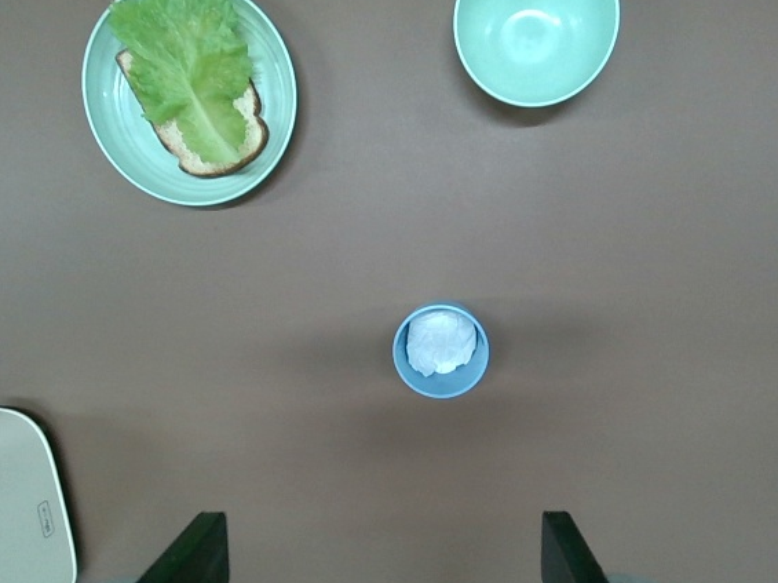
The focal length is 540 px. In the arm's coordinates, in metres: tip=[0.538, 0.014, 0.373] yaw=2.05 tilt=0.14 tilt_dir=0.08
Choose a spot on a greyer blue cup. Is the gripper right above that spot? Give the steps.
Greyer blue cup: pixel (441, 385)
Going straight down, the gripper lands at: (428, 311)
Offset right in the picture ≈ 0.012 m
Offset up in the picture ≈ -0.065 m
Picture right, in the arm's axes = (cos(yaw), sin(yaw)) = (cos(2.05), sin(2.05)) = (-0.461, 0.887)
Picture up, in the arm's axes = (-sin(yaw), cos(yaw)) = (-0.887, -0.461)
Move = offset right × picture right + offset up × picture up = 0.012 × (-0.461, 0.887) + (-0.065) × (-0.887, -0.461) = (0.052, 0.041) m
Target = tip + move = (0.538, 0.014) + (0.052, 0.041) = (0.590, 0.055) m
Length of the move = √(0.052² + 0.041²) = 0.066 m
Lined up (within 0.02 m)? 0.066 ≥ 0.02, so no
